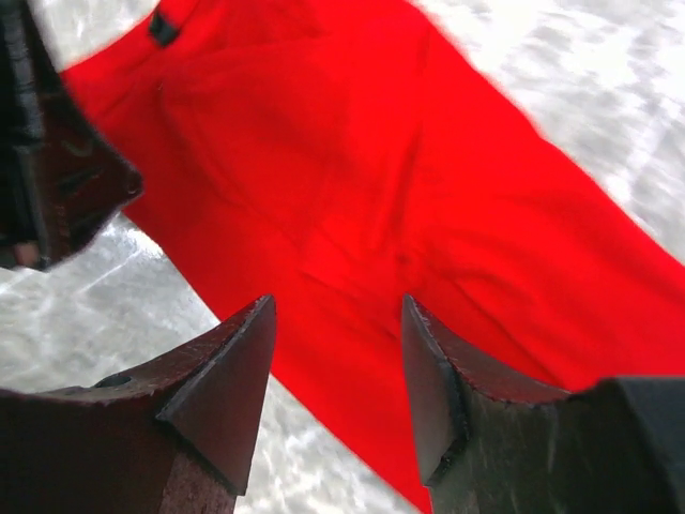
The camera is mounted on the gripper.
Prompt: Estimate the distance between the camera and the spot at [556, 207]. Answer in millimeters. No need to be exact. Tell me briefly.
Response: Maybe 245 mm.

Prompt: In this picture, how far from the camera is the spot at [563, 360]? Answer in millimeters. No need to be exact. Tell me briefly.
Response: Depth: 253 mm.

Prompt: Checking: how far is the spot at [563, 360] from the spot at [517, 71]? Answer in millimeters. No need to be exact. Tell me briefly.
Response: approx 177 mm

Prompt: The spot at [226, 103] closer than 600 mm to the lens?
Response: Yes

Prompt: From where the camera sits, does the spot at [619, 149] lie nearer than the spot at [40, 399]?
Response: No

